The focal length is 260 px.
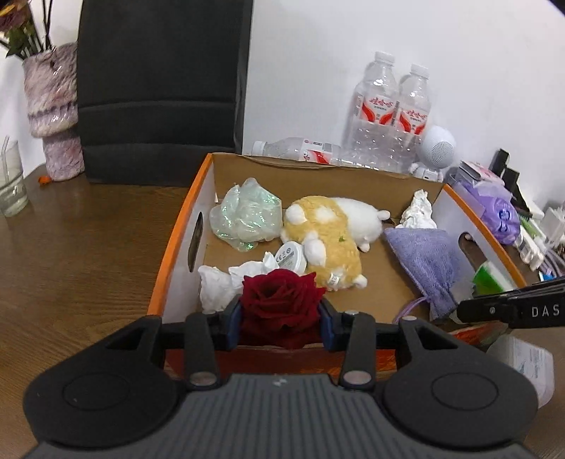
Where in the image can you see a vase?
[53, 113]

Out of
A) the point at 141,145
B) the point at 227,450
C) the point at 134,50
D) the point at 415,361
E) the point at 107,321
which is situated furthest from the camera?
the point at 141,145

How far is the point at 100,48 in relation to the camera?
0.222m

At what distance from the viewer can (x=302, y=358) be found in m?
0.132

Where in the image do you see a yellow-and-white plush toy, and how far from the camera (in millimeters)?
[328,230], 236 millimeters

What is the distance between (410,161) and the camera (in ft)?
1.411

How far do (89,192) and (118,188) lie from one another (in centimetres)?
5.2

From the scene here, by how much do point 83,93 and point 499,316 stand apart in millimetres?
530

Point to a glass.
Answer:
[11,184]

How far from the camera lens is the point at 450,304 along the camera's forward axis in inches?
8.35

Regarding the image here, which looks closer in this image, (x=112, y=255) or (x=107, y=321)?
(x=107, y=321)

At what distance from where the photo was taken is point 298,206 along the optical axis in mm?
252

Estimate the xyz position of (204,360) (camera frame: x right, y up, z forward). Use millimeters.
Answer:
(-22, -35, 67)

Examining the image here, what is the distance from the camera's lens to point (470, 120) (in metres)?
0.404

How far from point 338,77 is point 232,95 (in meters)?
0.200

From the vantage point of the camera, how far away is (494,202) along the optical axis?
343 mm

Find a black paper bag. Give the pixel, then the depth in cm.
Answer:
(159, 88), 27.3 cm

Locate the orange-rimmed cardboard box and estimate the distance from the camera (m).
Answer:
(177, 226), 0.186 m

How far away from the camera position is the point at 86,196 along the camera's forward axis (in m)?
0.318

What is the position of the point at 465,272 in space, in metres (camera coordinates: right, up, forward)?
(0.194, -0.038, 0.227)

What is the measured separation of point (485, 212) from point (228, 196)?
0.369m

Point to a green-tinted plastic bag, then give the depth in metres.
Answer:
(247, 215), 0.249 metres

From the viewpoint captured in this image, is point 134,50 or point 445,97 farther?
point 445,97
